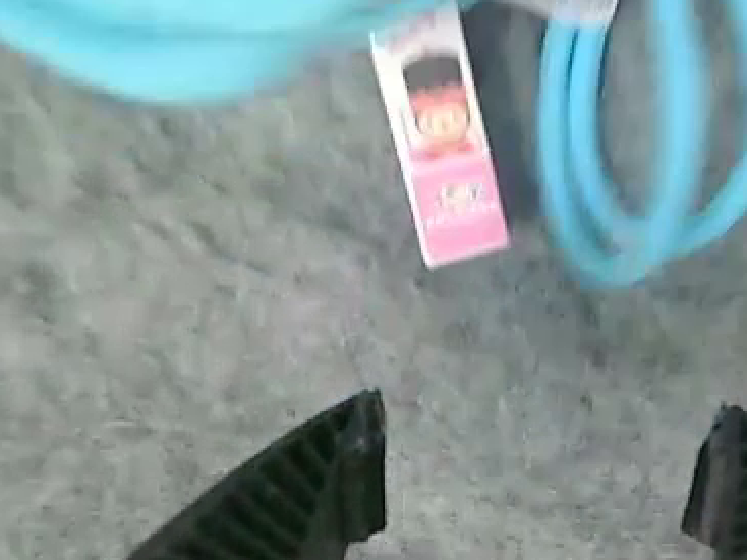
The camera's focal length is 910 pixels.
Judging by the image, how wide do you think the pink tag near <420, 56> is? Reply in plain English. In reality, the pink tag near <420, 56> is 16 mm wide.
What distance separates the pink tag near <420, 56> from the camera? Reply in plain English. The camera is separated from the pink tag near <420, 56> by 163 mm.
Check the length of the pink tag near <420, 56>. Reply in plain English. The real-world length of the pink tag near <420, 56> comes to approximately 44 mm.
